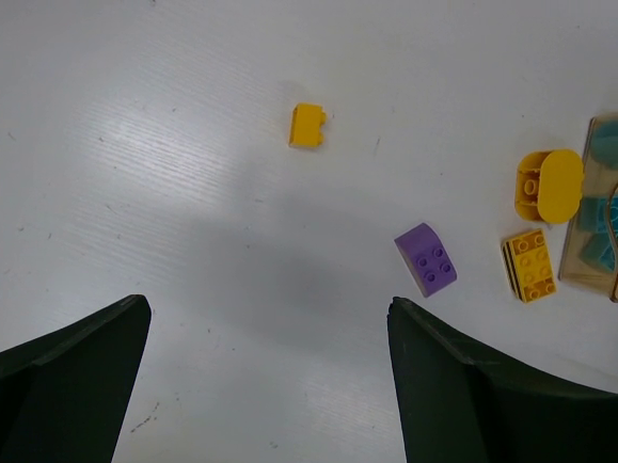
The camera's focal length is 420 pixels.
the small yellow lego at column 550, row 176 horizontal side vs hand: right
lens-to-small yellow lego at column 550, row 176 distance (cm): 34.9
